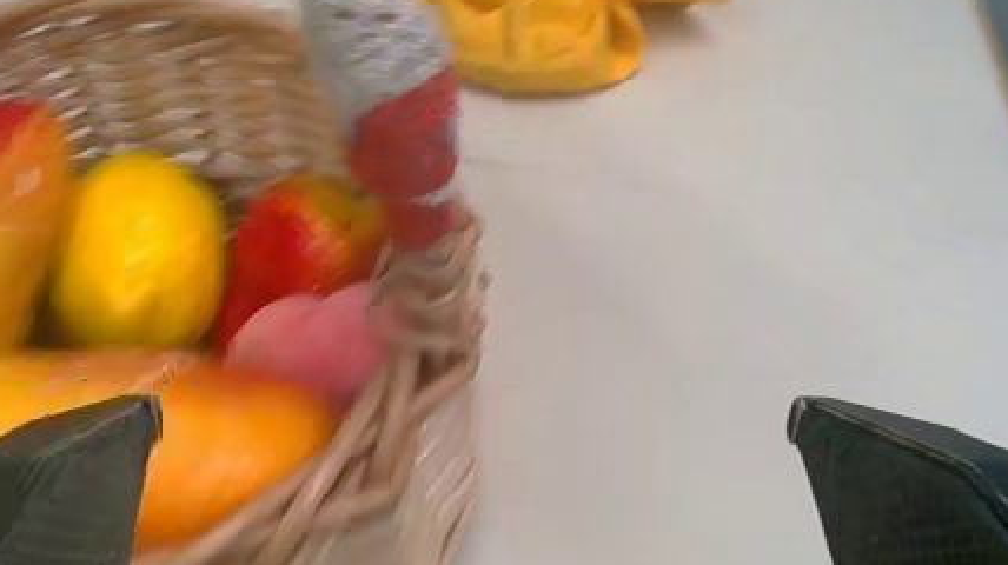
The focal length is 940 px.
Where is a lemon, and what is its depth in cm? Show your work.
Location: (140, 271)
Opposite edges: (63, 246), (225, 251)
Span in the image = √((225 - 63)² + (251 - 246)²) = 162 px
Actual span ≈ 4.5 cm
Distance from the camera = focal length × actual span / span in the image = 940 × 4.5 / 162 = 26.1 cm
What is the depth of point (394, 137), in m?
0.159
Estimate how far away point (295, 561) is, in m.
0.162
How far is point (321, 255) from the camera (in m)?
0.260
